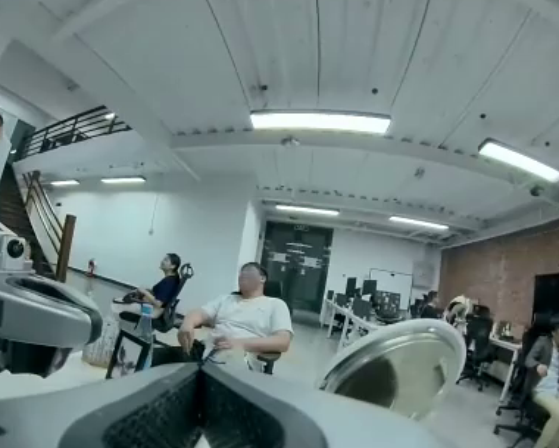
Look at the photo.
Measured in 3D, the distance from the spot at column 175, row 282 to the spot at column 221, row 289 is 1.54 m.
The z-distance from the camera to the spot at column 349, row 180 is 4.02 m.
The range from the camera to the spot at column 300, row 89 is 2.12 m.
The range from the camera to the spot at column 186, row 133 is 2.92 m.
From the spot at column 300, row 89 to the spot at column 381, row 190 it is 2.72 m.
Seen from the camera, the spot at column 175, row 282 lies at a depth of 2.25 m.
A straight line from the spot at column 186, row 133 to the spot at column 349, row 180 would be 2.78 m long.
